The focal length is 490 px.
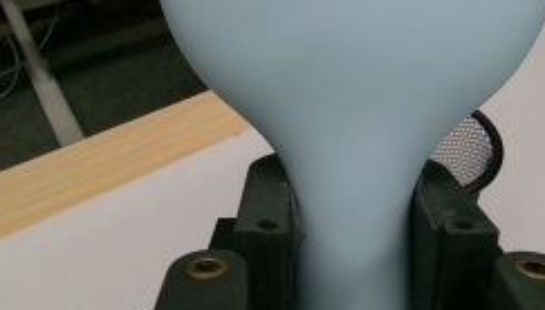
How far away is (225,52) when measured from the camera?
0.288 feet

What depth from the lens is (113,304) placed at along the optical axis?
30.4cm

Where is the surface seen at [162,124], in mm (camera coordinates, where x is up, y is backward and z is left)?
(27, -469, 102)

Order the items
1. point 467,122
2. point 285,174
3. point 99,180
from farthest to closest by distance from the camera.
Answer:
1. point 99,180
2. point 467,122
3. point 285,174

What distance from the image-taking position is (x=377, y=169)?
9.0 centimetres

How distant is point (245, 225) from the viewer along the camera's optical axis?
0.081 metres

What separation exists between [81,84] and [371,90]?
5.592 feet

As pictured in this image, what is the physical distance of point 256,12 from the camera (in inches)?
3.26

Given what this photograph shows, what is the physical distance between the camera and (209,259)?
0.245 feet

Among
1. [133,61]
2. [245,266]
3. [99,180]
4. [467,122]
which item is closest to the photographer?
[245,266]

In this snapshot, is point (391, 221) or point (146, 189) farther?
point (146, 189)

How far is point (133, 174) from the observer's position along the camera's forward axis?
420 mm

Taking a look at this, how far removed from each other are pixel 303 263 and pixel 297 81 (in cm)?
3.5

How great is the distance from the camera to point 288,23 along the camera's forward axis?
8.2 centimetres

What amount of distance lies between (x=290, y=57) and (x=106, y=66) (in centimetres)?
176.2

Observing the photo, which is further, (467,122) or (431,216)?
(467,122)

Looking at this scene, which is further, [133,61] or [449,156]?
[133,61]

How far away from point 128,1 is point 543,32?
185.2 centimetres

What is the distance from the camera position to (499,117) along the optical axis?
41.8 cm

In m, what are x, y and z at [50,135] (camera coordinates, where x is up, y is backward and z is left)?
(0.052, -1.476, 0.642)

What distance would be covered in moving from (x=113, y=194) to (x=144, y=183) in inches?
0.95

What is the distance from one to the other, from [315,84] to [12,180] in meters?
0.407

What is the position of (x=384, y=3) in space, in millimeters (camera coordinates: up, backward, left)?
(24, -77, -18)
